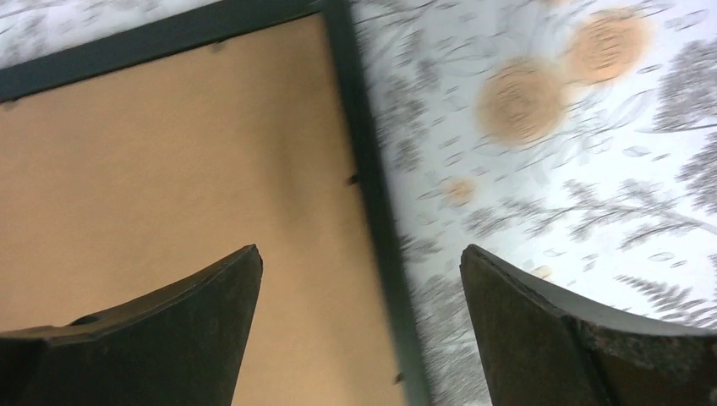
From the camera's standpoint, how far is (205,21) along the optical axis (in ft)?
0.618

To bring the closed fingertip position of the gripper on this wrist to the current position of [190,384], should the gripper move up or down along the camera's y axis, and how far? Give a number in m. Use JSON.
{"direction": "down", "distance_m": 0.025}

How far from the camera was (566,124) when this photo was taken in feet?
0.572

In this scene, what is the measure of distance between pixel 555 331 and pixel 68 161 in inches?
11.26

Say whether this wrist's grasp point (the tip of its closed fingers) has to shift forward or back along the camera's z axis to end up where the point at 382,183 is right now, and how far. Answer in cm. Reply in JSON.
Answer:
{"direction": "forward", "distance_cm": 5.2}

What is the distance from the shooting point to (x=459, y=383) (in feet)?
0.777

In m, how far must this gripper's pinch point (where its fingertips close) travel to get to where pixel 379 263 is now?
0.071

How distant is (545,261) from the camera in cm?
19.9

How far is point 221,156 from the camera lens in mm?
213

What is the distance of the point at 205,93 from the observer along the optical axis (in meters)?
0.202

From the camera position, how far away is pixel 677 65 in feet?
0.520

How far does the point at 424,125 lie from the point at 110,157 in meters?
0.195

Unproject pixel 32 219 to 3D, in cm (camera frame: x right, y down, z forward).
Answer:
(-23.4, 0.9, 25.7)

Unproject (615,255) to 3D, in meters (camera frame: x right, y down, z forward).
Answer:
(0.134, 0.025, 0.191)

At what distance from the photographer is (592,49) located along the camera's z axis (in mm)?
162

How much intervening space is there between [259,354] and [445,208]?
0.169 metres

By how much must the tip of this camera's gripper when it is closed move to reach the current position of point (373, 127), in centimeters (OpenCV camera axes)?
(0.7, -6.0, 4.2)

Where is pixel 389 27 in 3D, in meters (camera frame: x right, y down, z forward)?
(0.013, -0.086, 0.173)

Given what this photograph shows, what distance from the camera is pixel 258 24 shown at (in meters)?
0.184

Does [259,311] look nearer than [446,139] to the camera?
No

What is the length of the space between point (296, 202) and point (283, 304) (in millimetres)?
73

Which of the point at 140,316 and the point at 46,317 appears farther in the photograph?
the point at 46,317

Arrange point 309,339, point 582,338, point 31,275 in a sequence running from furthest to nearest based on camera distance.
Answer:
point 31,275 → point 309,339 → point 582,338

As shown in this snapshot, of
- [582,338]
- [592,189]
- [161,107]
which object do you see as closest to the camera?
[582,338]

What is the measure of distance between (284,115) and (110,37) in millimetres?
108

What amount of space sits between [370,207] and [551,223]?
0.097 meters

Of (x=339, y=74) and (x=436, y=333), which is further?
(x=436, y=333)
